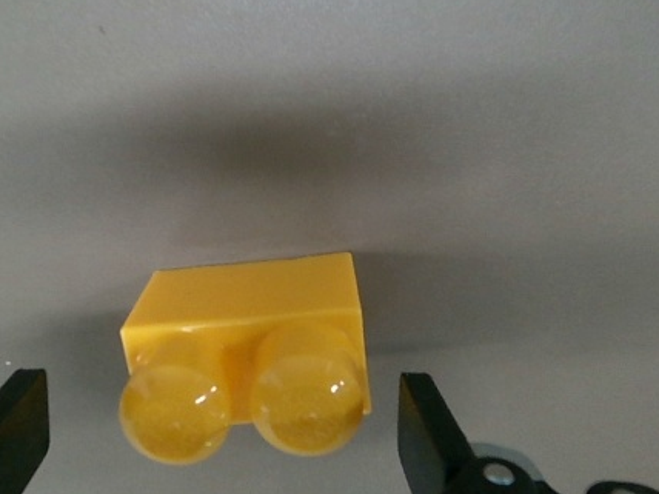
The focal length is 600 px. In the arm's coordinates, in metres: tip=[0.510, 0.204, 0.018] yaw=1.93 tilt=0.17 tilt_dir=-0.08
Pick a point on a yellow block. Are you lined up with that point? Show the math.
Yellow block: pixel (253, 342)
Spot straight below the gripper: (226, 386)
Offset right in the picture: about 0.009 m
Offset up in the picture: about 0.017 m
Picture right, in the arm's axes = (cos(yaw), sin(yaw)) = (cos(1.93), sin(1.93)) = (-0.352, 0.936)
Picture up, in the arm's axes = (-sin(yaw), cos(yaw)) = (-0.936, -0.352)
Move = offset right * picture right + offset up * picture up = 0.009 * (-0.352, 0.936) + 0.017 * (-0.936, -0.352) = (-0.019, 0.002) m
Target = tip + move = (0.510, 0.204) + (-0.019, 0.002) = (0.491, 0.206) m
Length of the move = sqrt((-0.019)^2 + 0.002^2) = 0.019 m
Lined up (within 0.02 m)? 0.019 < 0.02, so yes
